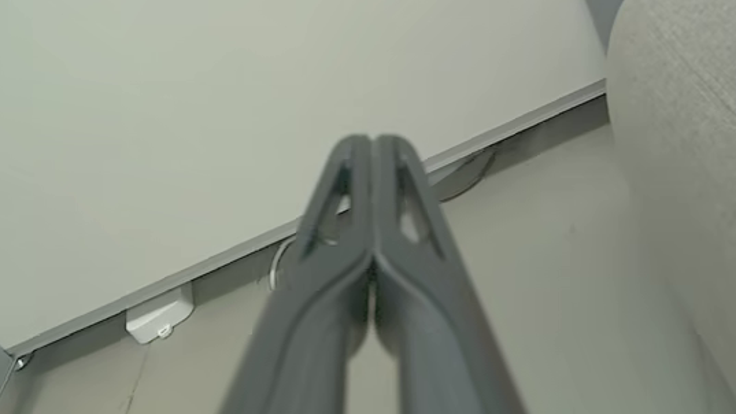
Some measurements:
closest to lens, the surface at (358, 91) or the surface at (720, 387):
the surface at (720, 387)
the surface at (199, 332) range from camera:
0.948 m
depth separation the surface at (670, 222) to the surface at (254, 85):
0.366 m
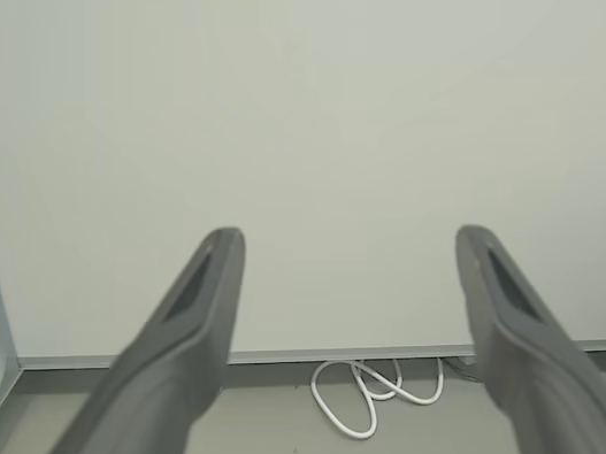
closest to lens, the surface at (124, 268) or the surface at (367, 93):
the surface at (367, 93)
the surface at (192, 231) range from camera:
0.712 m
